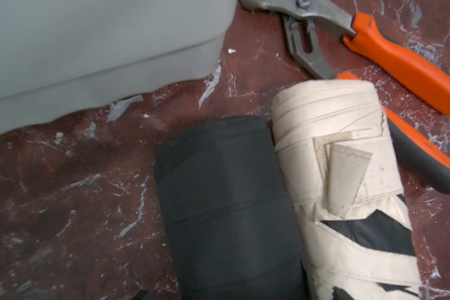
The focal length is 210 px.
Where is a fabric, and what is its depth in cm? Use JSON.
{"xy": [231, 228], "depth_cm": 9.1}
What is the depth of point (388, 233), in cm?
10.8
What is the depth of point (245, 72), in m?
0.154
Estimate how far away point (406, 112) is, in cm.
16.9
